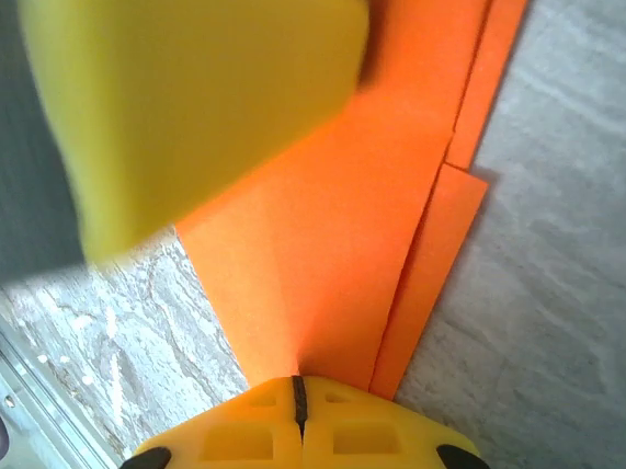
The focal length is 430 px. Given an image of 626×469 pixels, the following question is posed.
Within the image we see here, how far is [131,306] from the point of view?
0.444ft

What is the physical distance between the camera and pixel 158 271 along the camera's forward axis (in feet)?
0.383

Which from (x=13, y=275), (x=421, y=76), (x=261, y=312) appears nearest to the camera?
(x=13, y=275)

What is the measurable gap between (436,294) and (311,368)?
1.40 inches

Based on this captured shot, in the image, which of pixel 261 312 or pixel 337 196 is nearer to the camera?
pixel 337 196

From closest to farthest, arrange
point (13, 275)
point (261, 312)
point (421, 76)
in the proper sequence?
point (13, 275) < point (421, 76) < point (261, 312)

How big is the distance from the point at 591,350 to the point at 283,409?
48mm

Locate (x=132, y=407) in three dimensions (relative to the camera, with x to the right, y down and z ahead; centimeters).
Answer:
(-7.2, 6.9, 16.7)

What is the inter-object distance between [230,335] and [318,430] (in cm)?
4.1

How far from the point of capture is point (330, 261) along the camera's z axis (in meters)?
0.076

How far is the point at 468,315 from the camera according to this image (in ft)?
0.212

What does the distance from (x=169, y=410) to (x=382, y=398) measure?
9.6 cm

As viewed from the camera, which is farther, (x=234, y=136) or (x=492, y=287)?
(x=492, y=287)

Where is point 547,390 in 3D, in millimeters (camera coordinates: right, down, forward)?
(33, 22, 61)

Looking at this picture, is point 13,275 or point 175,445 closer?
point 13,275

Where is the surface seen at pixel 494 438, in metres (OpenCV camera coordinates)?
(0.029, 0.033, 0.069)

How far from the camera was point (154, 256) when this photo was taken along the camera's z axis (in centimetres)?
11.6

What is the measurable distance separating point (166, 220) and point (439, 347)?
0.050 metres

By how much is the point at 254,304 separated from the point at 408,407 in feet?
0.122

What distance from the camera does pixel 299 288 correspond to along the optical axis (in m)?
0.083

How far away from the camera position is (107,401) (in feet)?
0.604

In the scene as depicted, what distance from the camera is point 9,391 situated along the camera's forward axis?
1.047 ft

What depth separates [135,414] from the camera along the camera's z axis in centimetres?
16.8
